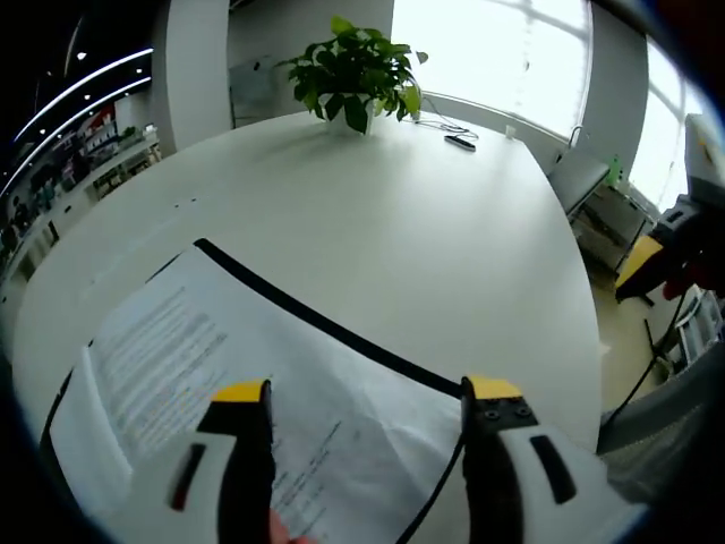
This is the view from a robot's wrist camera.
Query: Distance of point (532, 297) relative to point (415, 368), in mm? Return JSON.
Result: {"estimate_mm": 153}
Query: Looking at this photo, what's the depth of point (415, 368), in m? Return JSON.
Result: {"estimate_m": 0.15}
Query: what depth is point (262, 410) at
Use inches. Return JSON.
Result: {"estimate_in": 3}
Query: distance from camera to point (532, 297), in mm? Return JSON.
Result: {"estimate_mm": 201}
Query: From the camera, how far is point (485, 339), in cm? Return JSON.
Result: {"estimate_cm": 17}
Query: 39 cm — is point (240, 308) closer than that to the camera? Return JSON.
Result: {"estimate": true}
